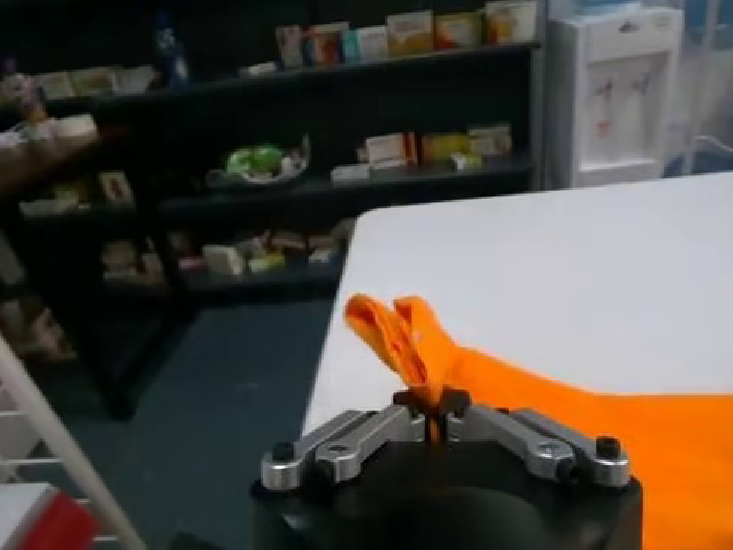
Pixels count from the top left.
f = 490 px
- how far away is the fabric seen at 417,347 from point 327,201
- About 1.82 metres.
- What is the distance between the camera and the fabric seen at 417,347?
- About 0.25 metres.
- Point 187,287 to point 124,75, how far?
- About 0.79 metres.
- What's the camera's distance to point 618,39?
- About 1.31 metres.
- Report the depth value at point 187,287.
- About 1.99 metres.
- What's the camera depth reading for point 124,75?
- About 1.77 metres.
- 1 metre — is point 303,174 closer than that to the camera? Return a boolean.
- False
